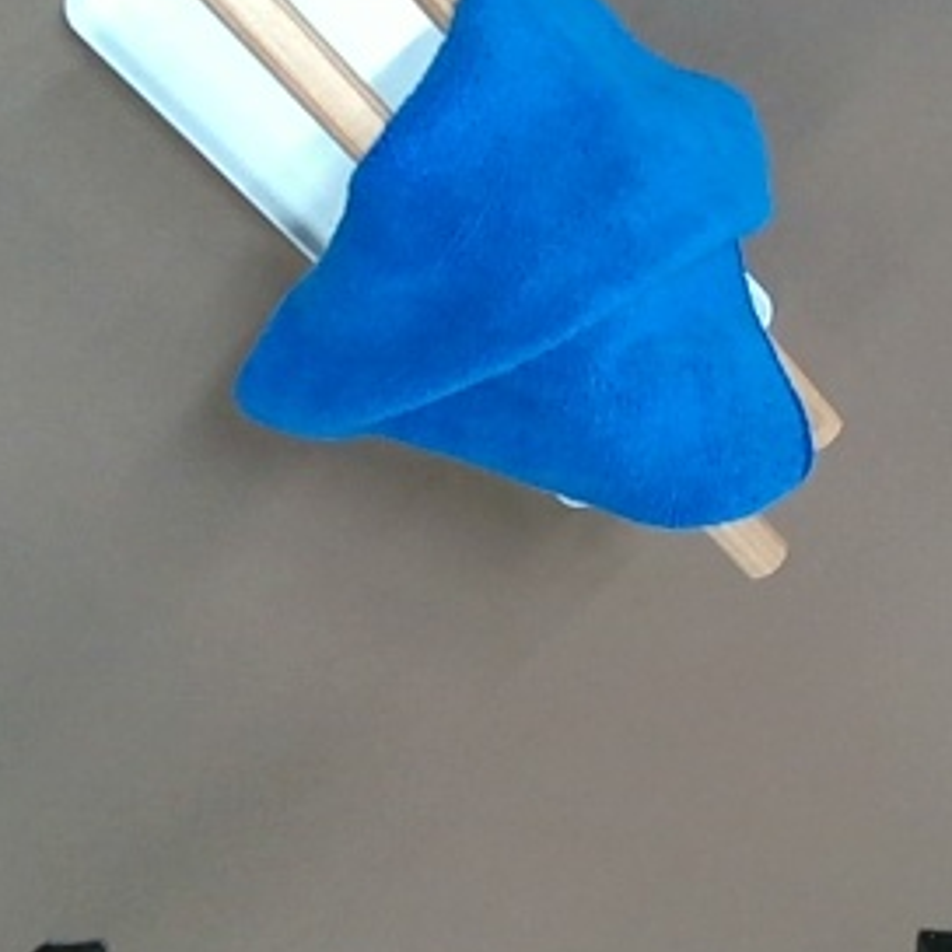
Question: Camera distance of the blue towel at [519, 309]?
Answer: Depth: 12.8in.

